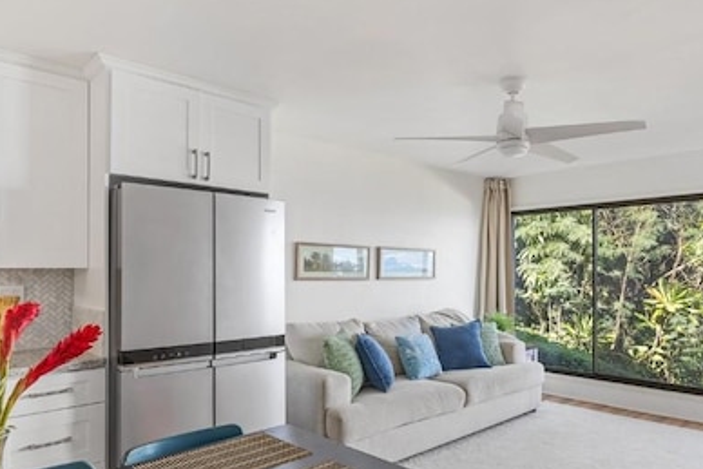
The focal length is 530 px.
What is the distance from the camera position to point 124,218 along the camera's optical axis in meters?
2.90

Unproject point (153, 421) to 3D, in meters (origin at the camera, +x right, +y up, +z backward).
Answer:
(-1.08, -1.03, -2.90)

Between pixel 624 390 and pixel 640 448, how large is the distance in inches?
51.5

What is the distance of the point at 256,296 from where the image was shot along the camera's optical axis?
11.1ft

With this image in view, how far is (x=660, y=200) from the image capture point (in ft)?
16.2

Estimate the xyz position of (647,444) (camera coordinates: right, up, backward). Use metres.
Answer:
(2.34, -1.66, -3.84)

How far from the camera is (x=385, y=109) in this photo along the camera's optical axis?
3.81 metres

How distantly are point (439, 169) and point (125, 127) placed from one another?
3.50 m

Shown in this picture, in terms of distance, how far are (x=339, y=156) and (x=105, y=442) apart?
2991mm

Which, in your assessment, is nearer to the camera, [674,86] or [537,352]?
[674,86]

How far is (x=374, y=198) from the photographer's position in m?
5.14

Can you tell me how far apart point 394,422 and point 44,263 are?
2.33 m

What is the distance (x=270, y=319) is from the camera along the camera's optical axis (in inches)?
135

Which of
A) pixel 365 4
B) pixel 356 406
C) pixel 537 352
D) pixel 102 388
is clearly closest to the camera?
pixel 365 4

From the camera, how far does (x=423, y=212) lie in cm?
559

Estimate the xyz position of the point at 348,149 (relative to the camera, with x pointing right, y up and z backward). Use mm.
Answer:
(-4, 761, -4966)

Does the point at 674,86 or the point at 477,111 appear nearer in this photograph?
the point at 674,86

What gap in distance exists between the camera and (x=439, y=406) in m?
3.82

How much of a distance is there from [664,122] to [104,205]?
3.85 metres

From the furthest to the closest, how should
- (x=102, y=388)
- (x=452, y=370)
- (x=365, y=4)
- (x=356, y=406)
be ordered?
(x=452, y=370) > (x=356, y=406) > (x=102, y=388) > (x=365, y=4)

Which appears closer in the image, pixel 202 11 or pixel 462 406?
pixel 202 11

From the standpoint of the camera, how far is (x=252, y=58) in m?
3.00

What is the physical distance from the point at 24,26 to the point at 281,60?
118cm
